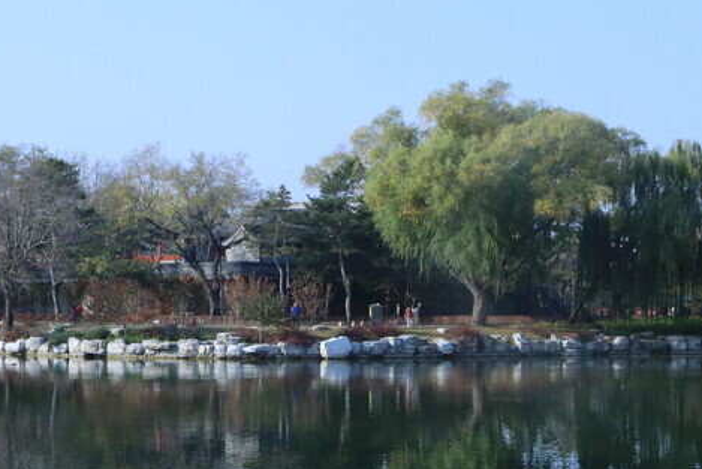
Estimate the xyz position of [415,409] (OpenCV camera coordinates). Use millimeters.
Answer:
(1228, 3343, 25791)

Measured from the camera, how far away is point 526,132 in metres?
45.9

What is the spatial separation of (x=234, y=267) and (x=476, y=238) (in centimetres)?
1652

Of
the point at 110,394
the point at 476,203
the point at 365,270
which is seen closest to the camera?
the point at 110,394

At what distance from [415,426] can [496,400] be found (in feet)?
16.9

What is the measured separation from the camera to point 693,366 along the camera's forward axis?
3969 cm

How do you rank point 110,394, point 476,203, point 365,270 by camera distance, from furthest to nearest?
point 365,270 > point 476,203 > point 110,394

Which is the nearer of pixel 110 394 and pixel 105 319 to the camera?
pixel 110 394

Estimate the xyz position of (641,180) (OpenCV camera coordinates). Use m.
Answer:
(10.01, -1.87, 46.49)

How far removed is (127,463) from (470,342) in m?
26.8

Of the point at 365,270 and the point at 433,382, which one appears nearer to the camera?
the point at 433,382

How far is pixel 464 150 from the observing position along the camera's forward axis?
45926 millimetres

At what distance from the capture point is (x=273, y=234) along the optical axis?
179 ft

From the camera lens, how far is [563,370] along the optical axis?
37.9 m

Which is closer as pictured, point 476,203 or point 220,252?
point 476,203

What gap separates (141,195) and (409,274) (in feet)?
36.3

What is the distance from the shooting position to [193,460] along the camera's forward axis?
1846cm

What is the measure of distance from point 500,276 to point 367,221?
7815mm

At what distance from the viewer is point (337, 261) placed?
53186 millimetres

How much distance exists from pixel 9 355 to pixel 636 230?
71.0ft

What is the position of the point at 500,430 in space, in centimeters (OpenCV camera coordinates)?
(243, 319, 2190)

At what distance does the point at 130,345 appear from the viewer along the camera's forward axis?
43121mm

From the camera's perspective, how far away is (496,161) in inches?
1775
